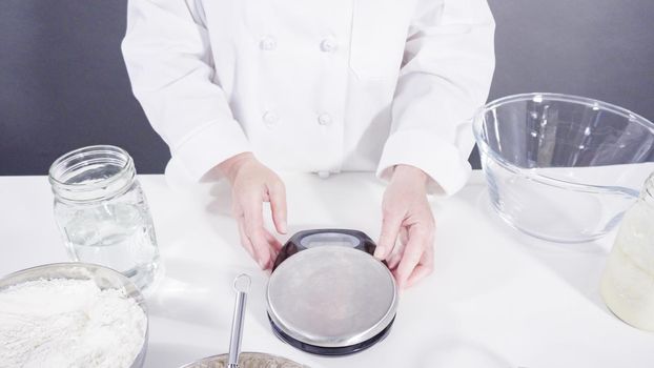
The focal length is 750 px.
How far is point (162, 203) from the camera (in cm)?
91.3
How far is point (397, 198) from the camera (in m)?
0.837
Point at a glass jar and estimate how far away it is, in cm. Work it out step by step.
Pixel: (105, 212)
Opposite edges: (72, 151), (147, 289)
Apparent size = sqrt((147 - 72)^2 + (289 - 151)^2) = 157 px
Actual size ≈ 16.3 cm
Distance = focal length * actual size / apparent size = 750 * 16.3 / 157 = 77.9 cm
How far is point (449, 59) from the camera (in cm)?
95.6
